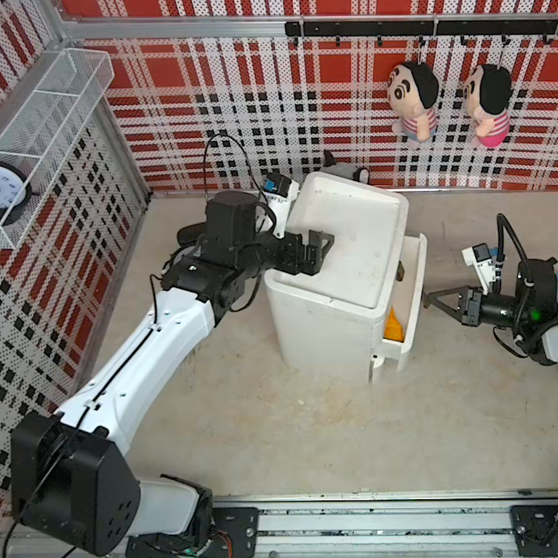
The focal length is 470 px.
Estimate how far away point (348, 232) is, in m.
0.832
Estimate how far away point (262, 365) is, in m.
0.940
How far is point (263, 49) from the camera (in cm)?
97.4
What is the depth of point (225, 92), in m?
1.054
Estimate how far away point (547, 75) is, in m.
1.029
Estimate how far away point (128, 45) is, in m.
0.961
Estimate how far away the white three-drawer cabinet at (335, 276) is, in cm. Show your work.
True size ≈ 38.2 cm
Edge pixels: (313, 370), (357, 181)
Size in the image = √((357 − 313)² + (370 − 181)²) = 194 px
Distance from the camera = focal length × true size ÷ size in the image = 470 × 38.2 ÷ 194 = 92.5 cm
